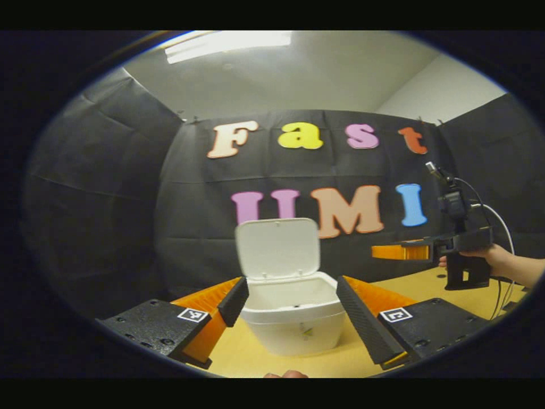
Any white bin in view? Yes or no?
Yes
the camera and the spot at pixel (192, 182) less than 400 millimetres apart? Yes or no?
No
